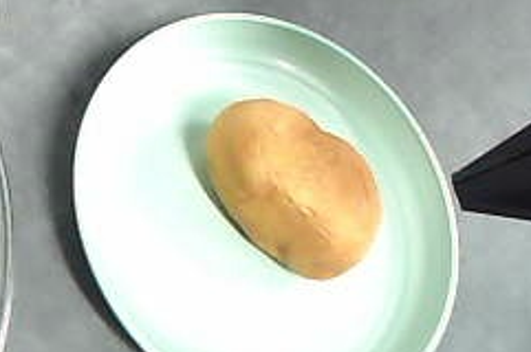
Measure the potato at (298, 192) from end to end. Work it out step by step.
Physical size ≈ 9.2 cm
Edge pixels: (209, 131), (371, 242)
Size in the image = √((371 − 209)² + (242 − 131)²) = 196 px
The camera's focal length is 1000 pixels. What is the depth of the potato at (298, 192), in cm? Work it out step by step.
Depth = focal length × physical size ÷ size in the image = 1000 × 9.2 ÷ 196 = 46.9 cm
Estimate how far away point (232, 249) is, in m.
0.481
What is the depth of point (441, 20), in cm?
57.9
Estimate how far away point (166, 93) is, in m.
0.489
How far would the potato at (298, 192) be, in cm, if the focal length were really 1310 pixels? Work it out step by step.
Depth = focal length × physical size ÷ size in the image = 1310 × 9.2 ÷ 196 = 61.5 cm
